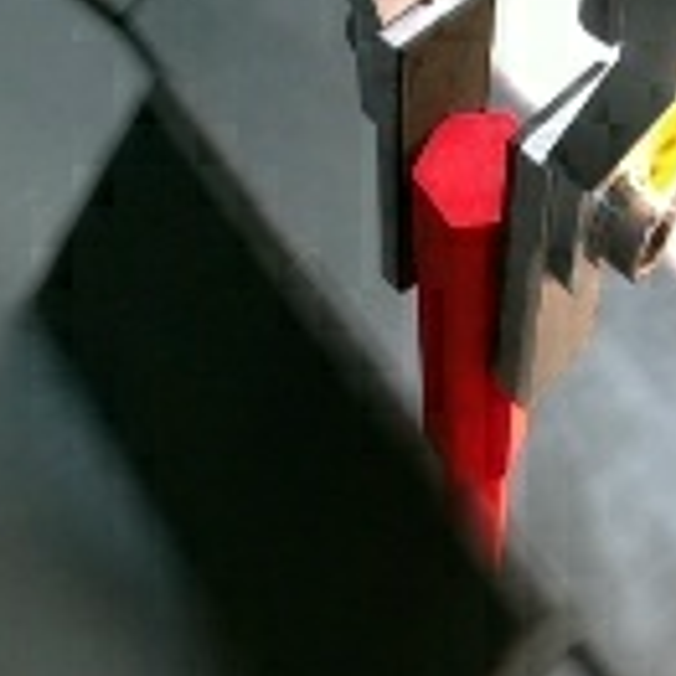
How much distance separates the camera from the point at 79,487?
0.155m

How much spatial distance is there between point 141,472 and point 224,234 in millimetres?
40

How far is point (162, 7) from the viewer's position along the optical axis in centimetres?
52.9

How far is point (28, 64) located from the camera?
12.80 inches

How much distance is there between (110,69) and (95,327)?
273 mm

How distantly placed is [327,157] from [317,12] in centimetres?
10.2

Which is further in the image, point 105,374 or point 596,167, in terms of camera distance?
point 105,374

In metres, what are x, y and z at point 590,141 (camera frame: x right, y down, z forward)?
(0.033, -0.019, 0.105)

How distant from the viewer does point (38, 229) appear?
8.80 inches

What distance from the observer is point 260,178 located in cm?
46.9

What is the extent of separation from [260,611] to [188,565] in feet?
0.060

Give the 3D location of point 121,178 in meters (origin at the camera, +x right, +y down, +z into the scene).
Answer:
(-0.046, -0.025, 0.183)

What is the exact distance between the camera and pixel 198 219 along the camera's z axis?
0.564 feet

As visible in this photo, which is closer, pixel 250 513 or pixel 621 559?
pixel 250 513

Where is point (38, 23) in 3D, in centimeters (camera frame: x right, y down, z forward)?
(-13.0, -10.2, 38.2)

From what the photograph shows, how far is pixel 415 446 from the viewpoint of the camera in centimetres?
14.3

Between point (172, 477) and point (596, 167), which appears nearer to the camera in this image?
point (596, 167)

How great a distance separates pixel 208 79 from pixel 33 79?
0.196 metres

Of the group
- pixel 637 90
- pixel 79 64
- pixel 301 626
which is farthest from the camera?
pixel 79 64

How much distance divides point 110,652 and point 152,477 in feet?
0.142

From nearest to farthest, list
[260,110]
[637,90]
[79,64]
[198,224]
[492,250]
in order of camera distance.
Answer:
1. [637,90]
2. [492,250]
3. [198,224]
4. [79,64]
5. [260,110]

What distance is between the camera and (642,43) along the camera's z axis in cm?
9.6

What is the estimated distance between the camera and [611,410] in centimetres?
40.9
